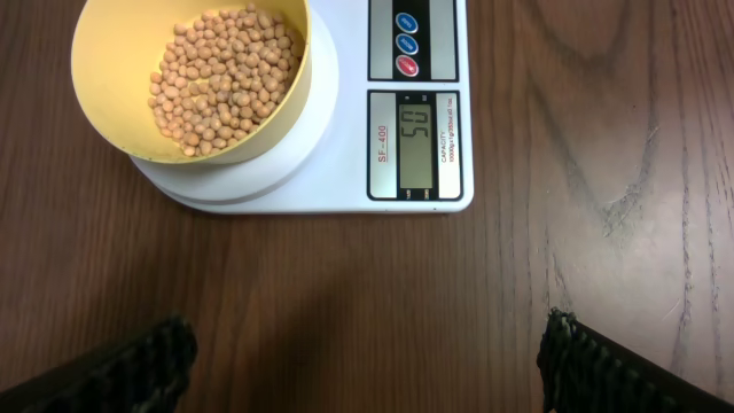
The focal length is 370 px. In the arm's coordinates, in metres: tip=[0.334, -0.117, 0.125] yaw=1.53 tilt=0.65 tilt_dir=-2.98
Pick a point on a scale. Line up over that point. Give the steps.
Scale: at (345, 172)
Spot straight below the gripper: (400, 303)
Offset right in the picture ≈ -0.029 m
Offset up in the picture ≈ 0.074 m
Picture right, in the arm's axes = (cos(yaw), sin(yaw)) = (cos(1.53), sin(1.53)) = (0.041, 0.999)
Picture up, in the arm's axes = (-sin(yaw), cos(yaw)) = (-0.999, 0.041)
Move = offset right × picture right + offset up × picture up = -0.029 × (0.041, 0.999) + 0.074 × (-0.999, 0.041) = (-0.075, -0.026) m
Goal = tip + move = (0.334, -0.117) + (-0.075, -0.026) = (0.259, -0.143) m
Distance to move = √((-0.075)² + (-0.026)²) = 0.079 m
Lined up before the move (within 0.02 m)? 0.079 ≥ 0.02, so no
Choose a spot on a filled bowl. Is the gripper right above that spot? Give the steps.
Filled bowl: at (107, 57)
Spot straight below the gripper: (400, 303)
Offset right in the picture ≈ -0.145 m
Offset up in the picture ≈ 0.124 m
Picture right, in the arm's axes = (cos(yaw), sin(yaw)) = (cos(1.53), sin(1.53)) = (0.041, 0.999)
Picture up, in the arm's axes = (-sin(yaw), cos(yaw)) = (-0.999, 0.041)
Move = offset right × picture right + offset up × picture up = -0.145 × (0.041, 0.999) + 0.124 × (-0.999, 0.041) = (-0.130, -0.140) m
Goal = tip + move = (0.334, -0.117) + (-0.130, -0.140) = (0.204, -0.257) m
Distance to move = √((-0.130)² + (-0.140)²) = 0.191 m
Lined up (within 0.02 m)? 0.191 ≥ 0.02, so no
